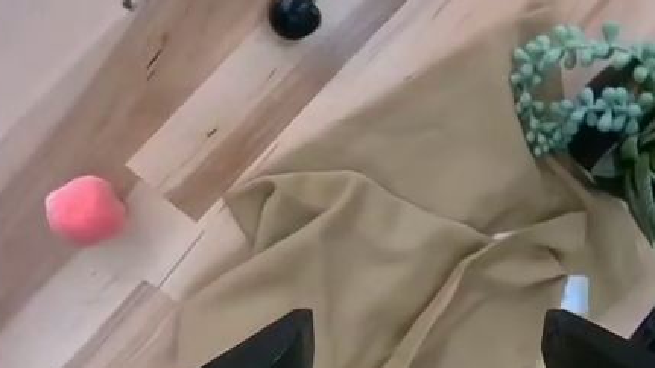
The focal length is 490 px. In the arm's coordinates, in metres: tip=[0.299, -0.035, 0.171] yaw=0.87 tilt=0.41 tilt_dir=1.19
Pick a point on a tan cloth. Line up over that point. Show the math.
Tan cloth: pixel (371, 216)
Spot straight below the gripper: (289, 218)
Offset right in the picture ≈ 0.045 m
Offset up in the picture ≈ -0.001 m
Picture right, in the arm's axes = (cos(yaw), sin(yaw)) = (cos(0.87), sin(0.87)) = (0.645, 0.764)
Picture up, in the arm's axes = (-sin(yaw), cos(yaw)) = (-0.764, 0.645)
Move = offset right × picture right + offset up × picture up = 0.045 × (0.645, 0.764) + (-0.001) × (-0.764, 0.645) = (0.030, 0.034) m
Target = tip + move = (0.299, -0.035) + (0.030, 0.034) = (0.329, -0.001) m
Distance to move = √(0.030² + 0.034²) = 0.045 m
Lined up already (within 0.02 m)? 0.045 ≥ 0.02, so no
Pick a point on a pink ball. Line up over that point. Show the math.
Pink ball: pixel (84, 206)
Spot straight below the gripper: (289, 218)
Offset right in the picture ≈ -0.095 m
Offset up in the picture ≈ 0.015 m
Picture right, in the arm's axes = (cos(yaw), sin(yaw)) = (cos(0.87), sin(0.87)) = (0.645, 0.764)
Picture up, in the arm's axes = (-sin(yaw), cos(yaw)) = (-0.764, 0.645)
Move = offset right × picture right + offset up × picture up = -0.095 × (0.645, 0.764) + 0.015 × (-0.764, 0.645) = (-0.073, -0.063) m
Target = tip + move = (0.299, -0.035) + (-0.073, -0.063) = (0.226, -0.098) m
Distance to move = √((-0.073)² + (-0.063)²) = 0.096 m
Lined up already (within 0.02 m)? 0.096 ≥ 0.02, so no
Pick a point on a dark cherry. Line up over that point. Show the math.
Dark cherry: pixel (294, 11)
Spot straight below the gripper: (289, 218)
Offset right in the picture ≈ 0.005 m
Offset up in the picture ≈ 0.105 m
Picture right, in the arm's axes = (cos(yaw), sin(yaw)) = (cos(0.87), sin(0.87)) = (0.645, 0.764)
Picture up, in the arm's axes = (-sin(yaw), cos(yaw)) = (-0.764, 0.645)
Move = offset right × picture right + offset up × picture up = 0.005 × (0.645, 0.764) + 0.105 × (-0.764, 0.645) = (-0.077, 0.072) m
Target = tip + move = (0.299, -0.035) + (-0.077, 0.072) = (0.222, 0.037) m
Distance to move = √((-0.077)² + 0.072²) = 0.105 m
Lined up already (within 0.02 m)? 0.105 ≥ 0.02, so no
